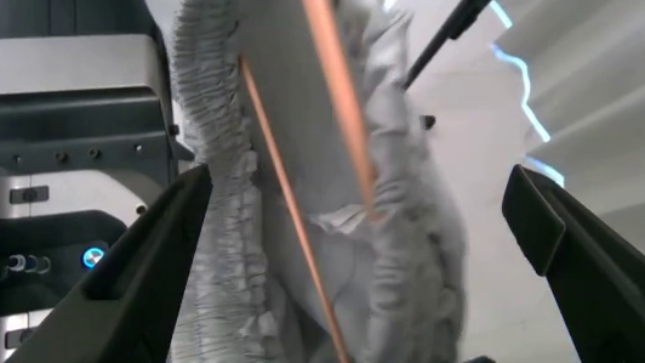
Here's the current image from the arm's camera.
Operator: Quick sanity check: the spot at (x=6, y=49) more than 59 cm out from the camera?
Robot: no
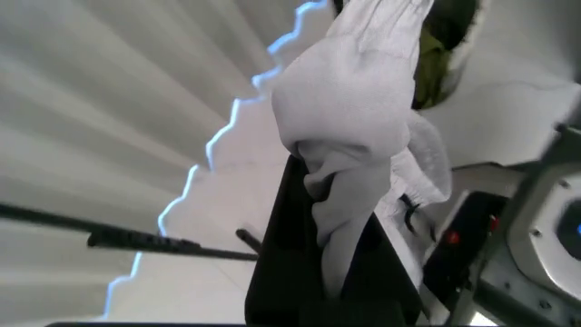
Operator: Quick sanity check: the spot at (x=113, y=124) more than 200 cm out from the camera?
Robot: no
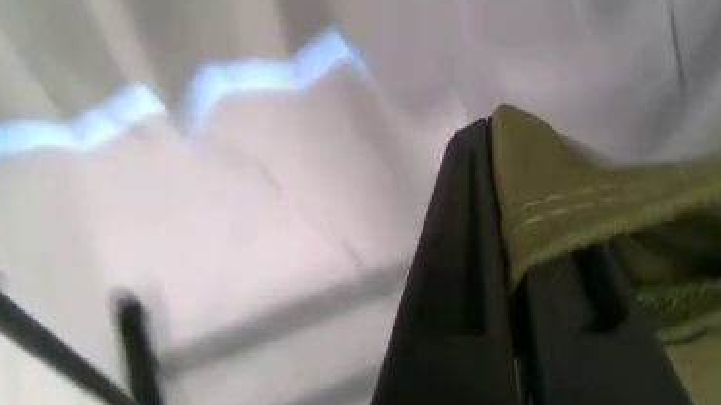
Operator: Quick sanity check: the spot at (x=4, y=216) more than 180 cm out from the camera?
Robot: no
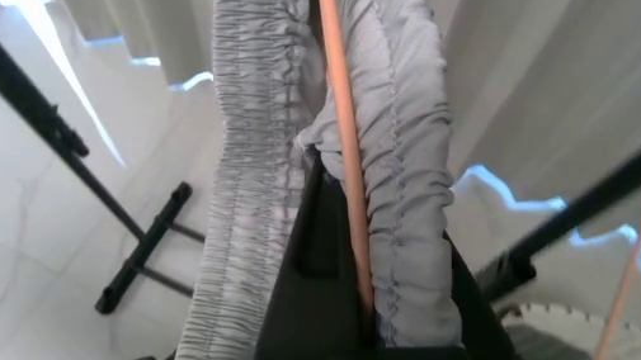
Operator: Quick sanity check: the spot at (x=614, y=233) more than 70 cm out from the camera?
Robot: yes
